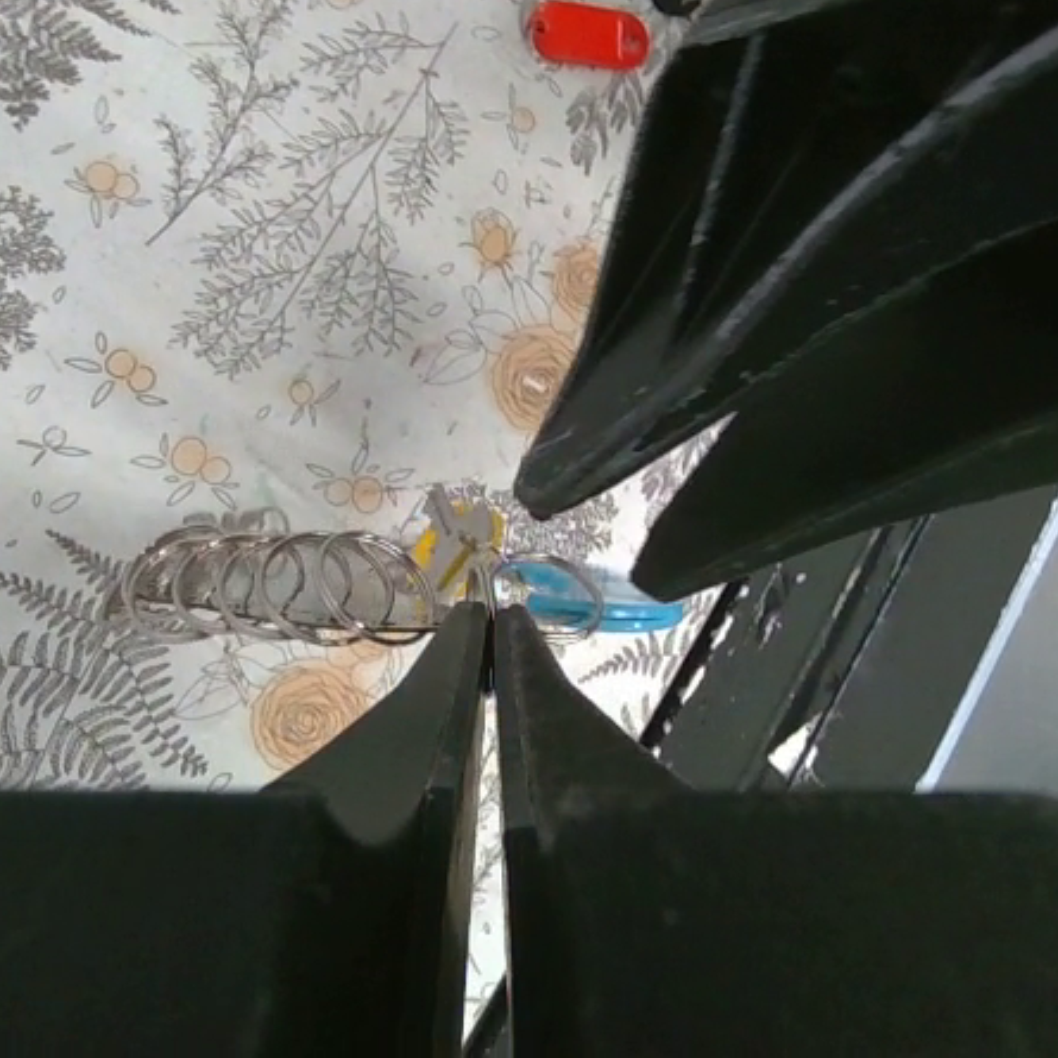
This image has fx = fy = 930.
<question>Measure the width of the red plastic-headed key from the image. Use cm. Reply in plain English.</question>
<answer>I'd say 2.2 centimetres.</answer>
<question>Report the depth value at the red plastic-headed key. Use cm. Reply in plain English.</question>
<answer>Somewhere near 34.1 centimetres.</answer>
<question>The red plastic-headed key, length end to end (cm)? Reply in plain English.</question>
<answer>4.9 centimetres or so.</answer>
